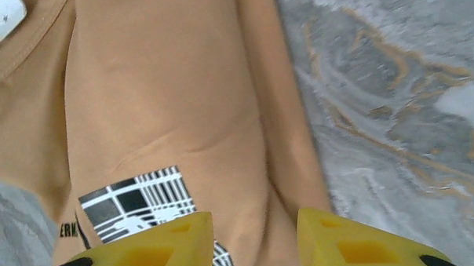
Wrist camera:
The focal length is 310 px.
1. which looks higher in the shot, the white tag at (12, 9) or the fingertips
In the shot, the white tag at (12, 9) appears higher than the fingertips.
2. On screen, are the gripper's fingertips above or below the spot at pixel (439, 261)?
In the image, the gripper's fingertips are above the spot at pixel (439, 261).
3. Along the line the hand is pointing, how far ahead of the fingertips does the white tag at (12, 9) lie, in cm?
Roughly 10.1 centimetres.
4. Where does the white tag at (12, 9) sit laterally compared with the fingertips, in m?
0.129 metres left or so.
